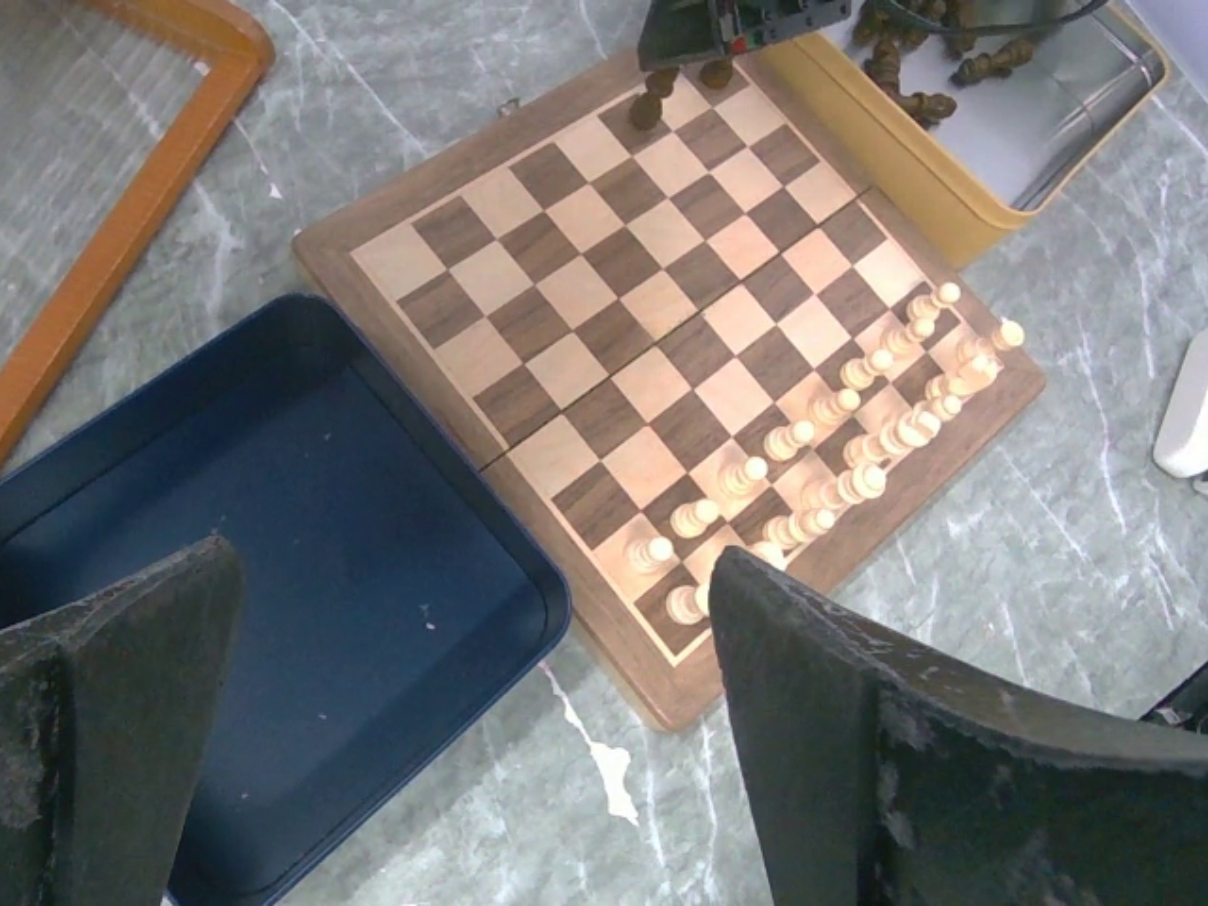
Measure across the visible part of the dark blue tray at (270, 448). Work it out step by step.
Physical span ≈ 19.8 cm
Edge pixels: (115, 406), (403, 782)
Apparent span = √((403 - 115)² + (782 - 406)²) = 474 px
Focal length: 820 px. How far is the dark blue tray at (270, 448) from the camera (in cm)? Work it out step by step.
Depth = focal length × physical span / apparent span = 820 × 19.8 / 474 = 34.3 cm
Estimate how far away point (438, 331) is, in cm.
38.6
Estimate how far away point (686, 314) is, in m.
0.41
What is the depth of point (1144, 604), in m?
0.44
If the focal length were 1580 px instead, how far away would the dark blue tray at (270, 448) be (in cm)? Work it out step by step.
Depth = focal length × physical span / apparent span = 1580 × 19.8 / 474 = 66.0 cm
